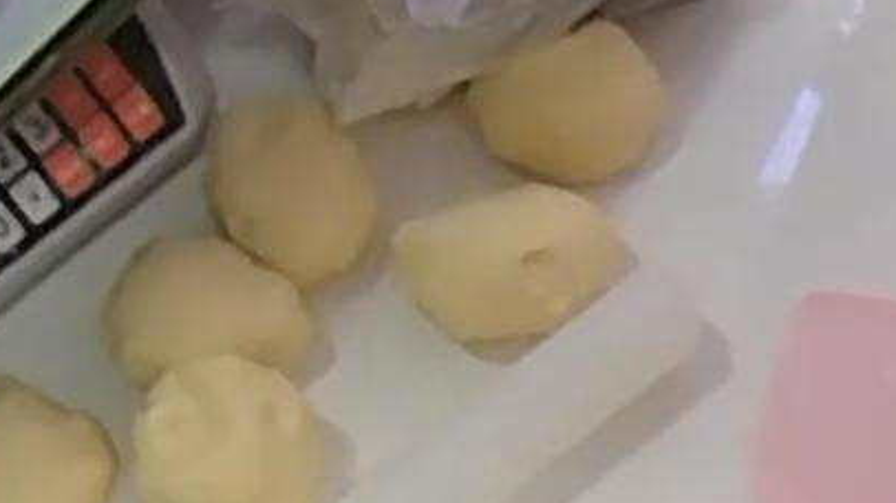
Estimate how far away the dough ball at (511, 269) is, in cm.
58.2
